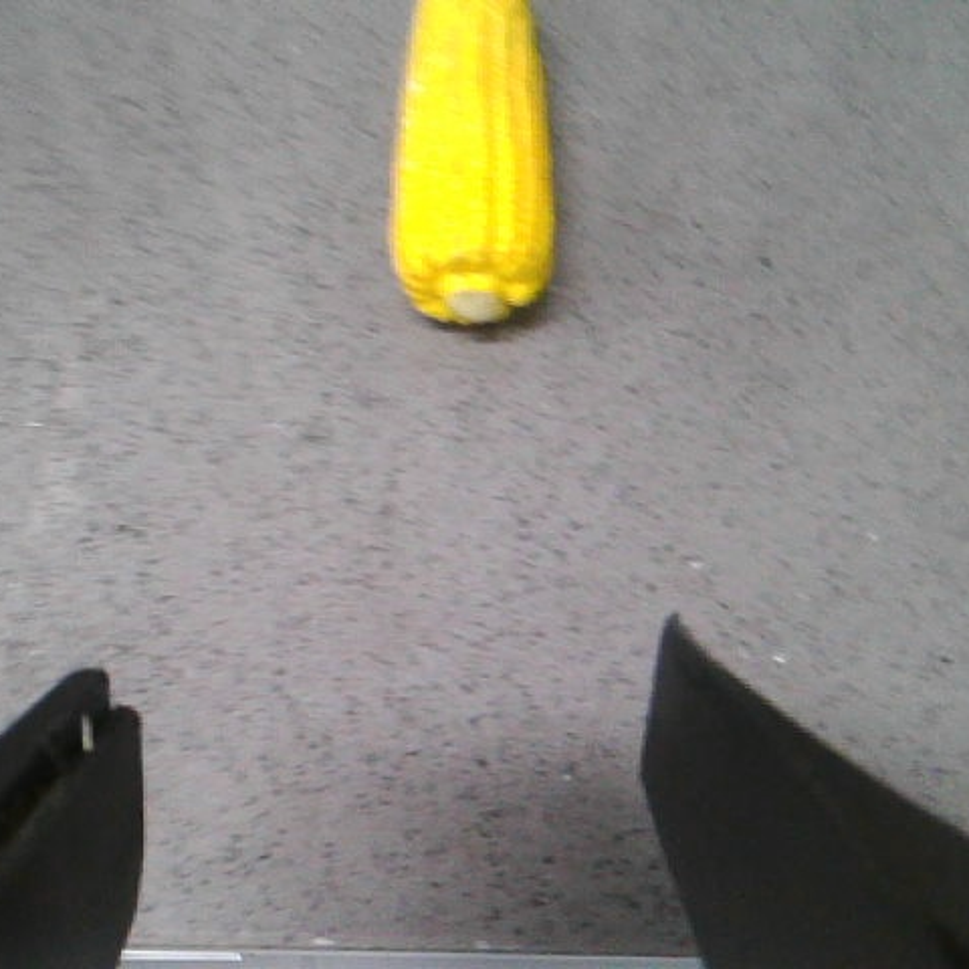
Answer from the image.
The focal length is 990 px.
What lateral correction lines the TCP up with the corn located at 475,160?
=> right 1.2 in
Along the line the hand is pointing, how far ahead of the fingertips does the corn located at 475,160 lie?
=> 9.1 in
